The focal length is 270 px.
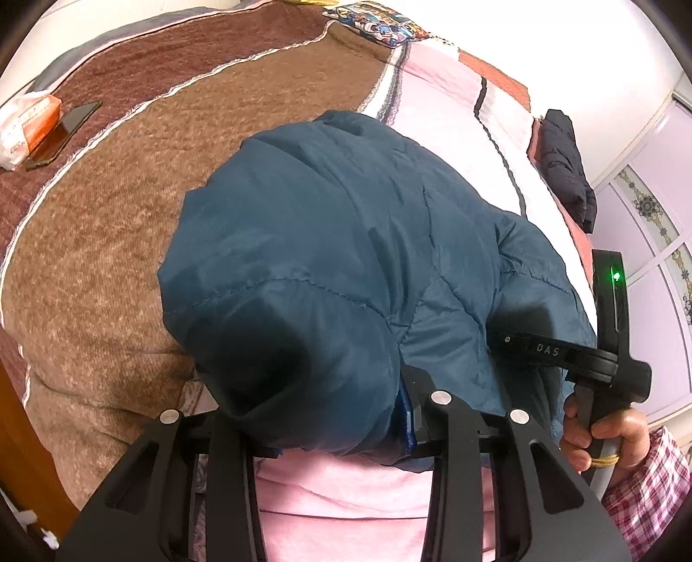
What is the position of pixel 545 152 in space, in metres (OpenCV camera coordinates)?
(0.856, -0.559, 0.806)

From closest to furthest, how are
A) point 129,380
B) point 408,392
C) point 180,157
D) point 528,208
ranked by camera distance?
1. point 408,392
2. point 129,380
3. point 180,157
4. point 528,208

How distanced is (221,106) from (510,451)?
40.1 cm

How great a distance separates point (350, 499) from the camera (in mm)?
165

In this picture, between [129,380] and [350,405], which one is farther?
[129,380]

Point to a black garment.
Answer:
[567,169]

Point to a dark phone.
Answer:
(65, 132)

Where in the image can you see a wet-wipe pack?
(26,126)

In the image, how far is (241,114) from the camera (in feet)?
0.86

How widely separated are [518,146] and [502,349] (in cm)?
113.8

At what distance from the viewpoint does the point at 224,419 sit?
66 mm

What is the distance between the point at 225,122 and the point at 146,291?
0.21 metres

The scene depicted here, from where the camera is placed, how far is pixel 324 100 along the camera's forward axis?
0.35 meters

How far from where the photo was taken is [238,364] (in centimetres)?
6.1

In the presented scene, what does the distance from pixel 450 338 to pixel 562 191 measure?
1038mm

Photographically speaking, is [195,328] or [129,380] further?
[129,380]

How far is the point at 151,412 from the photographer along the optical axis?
0.13 meters

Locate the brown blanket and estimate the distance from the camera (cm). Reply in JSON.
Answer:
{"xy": [129, 225], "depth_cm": 16.9}

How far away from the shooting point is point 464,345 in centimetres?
16.9

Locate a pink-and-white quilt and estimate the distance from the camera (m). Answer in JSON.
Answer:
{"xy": [446, 100], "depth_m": 0.721}

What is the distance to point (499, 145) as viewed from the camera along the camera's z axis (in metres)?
0.70

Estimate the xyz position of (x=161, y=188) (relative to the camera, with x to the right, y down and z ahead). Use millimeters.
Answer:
(-168, -85, 189)
